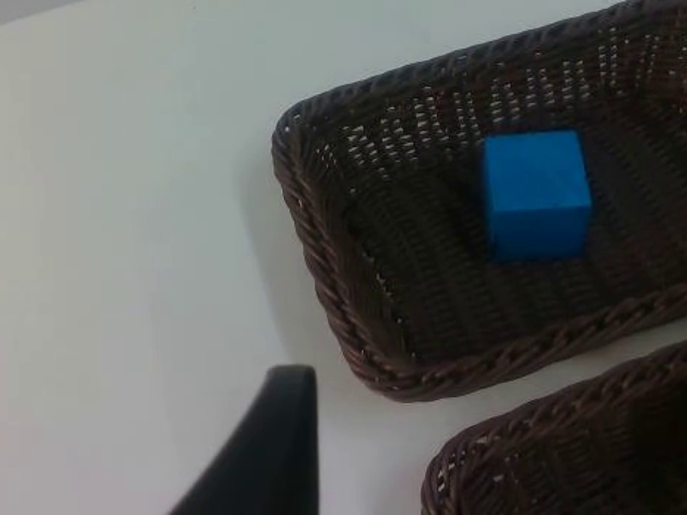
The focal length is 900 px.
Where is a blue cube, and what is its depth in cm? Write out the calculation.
Location: (536, 194)
Edge pixels: (532, 133), (540, 260)
Apparent size = √((540 − 532)² + (260 − 133)²) = 127 px
True size ≈ 7.0 cm
Depth = focal length × true size / apparent size = 900 × 7.0 / 127 = 49.6 cm
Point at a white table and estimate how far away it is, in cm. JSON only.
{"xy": [59, 252], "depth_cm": 54.7}
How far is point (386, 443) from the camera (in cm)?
46.1
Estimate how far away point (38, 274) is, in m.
0.538
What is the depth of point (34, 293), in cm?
53.0
